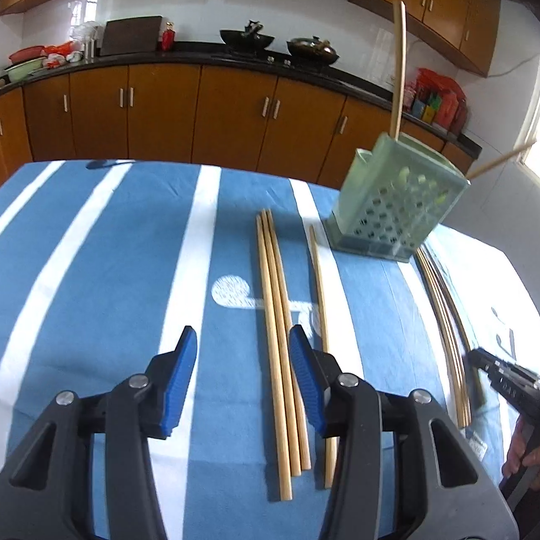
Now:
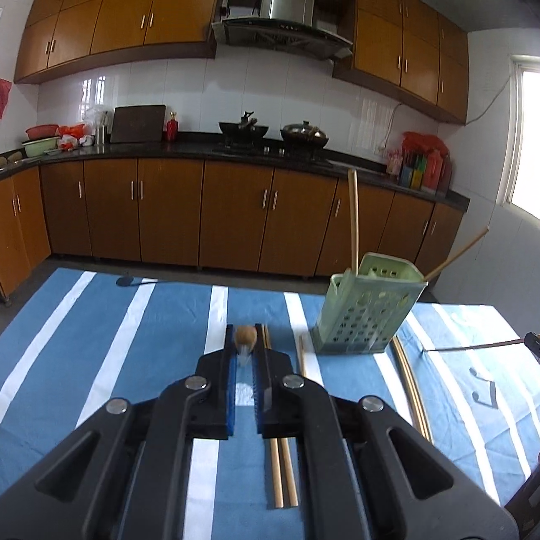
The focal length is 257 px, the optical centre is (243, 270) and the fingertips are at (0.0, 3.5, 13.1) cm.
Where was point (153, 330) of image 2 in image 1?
[122, 211]
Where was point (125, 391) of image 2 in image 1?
[76, 287]
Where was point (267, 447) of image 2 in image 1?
[266, 373]
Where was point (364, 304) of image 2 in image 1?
[398, 188]
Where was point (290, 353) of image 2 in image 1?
[299, 244]
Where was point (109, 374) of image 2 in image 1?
[58, 265]
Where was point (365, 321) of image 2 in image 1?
[396, 213]
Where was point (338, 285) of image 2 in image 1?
[368, 158]
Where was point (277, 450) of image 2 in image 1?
[280, 379]
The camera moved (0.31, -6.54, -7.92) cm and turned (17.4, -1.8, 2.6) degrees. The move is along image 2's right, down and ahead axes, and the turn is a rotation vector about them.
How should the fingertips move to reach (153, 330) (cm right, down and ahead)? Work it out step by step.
In image 1: (122, 211)
Lens distortion: too large to triangulate
Depth by eye: about 34.2 cm
Right of the camera: about -12.8 cm
Down from the camera: about 8.6 cm
Offset = (right, down, depth) - fingertips = (-12.8, 8.6, 34.2) - (0.0, 3.5, 13.1) = (-12.8, 5.1, 21.1) cm
Between the fingers? no
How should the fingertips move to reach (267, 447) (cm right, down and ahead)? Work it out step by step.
In image 1: (266, 373)
Lens distortion: too large to triangulate
Depth by eye: about 21.9 cm
Right of the camera: about 2.4 cm
Down from the camera: about 18.3 cm
Offset = (right, down, depth) - fingertips = (2.4, 18.3, 21.9) - (0.0, 3.5, 13.1) = (2.4, 14.8, 8.8) cm
Between the fingers? no
